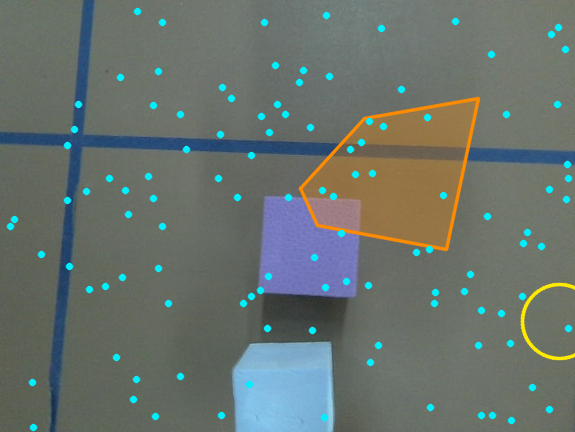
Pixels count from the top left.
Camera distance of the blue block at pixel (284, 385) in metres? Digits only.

0.255

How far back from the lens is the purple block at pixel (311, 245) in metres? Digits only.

0.257

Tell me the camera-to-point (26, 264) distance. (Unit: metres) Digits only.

0.336

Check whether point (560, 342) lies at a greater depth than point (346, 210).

Yes.

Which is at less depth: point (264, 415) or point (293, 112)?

point (264, 415)

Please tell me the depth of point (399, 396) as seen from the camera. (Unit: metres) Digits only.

0.310

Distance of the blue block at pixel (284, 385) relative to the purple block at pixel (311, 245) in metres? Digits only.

0.088

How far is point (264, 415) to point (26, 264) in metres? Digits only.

0.230

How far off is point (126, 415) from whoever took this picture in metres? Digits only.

0.326

